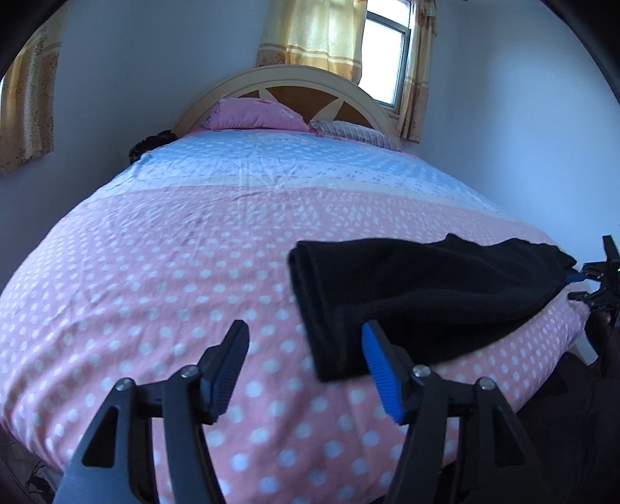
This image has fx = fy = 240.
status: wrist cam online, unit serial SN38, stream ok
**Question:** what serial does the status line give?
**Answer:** The serial is SN38.

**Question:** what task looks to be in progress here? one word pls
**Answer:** Folding

**Question:** Is the bed at (154, 271) more in the foreground than the curved headboard at (294, 78)? Yes or no?
**Answer:** Yes.

**Question:** Distance of the spot at (434, 422) from the lens? (in mm) Leave out the unit.
**Answer:** 48

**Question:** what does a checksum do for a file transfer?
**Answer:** It lets you check whether the data got corrupted or changed along the way.

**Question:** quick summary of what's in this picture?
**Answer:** A black piece of fabric lies on a bed with polka-dot bedding, with gripper jaws in the foreground, another dark gripper at the right edge, and pillows, a curved headboard and a curtained window behind.

